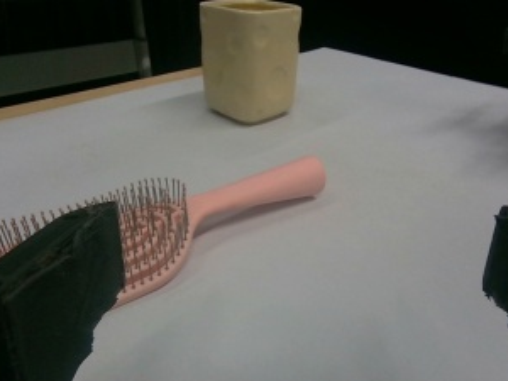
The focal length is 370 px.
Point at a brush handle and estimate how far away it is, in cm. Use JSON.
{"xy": [292, 182], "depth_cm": 26.0}
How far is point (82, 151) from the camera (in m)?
0.330
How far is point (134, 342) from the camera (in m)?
0.176
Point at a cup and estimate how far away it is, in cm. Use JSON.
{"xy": [249, 29], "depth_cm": 33.3}
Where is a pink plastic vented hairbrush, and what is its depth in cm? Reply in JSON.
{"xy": [163, 215], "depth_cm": 22.0}
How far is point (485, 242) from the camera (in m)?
0.250
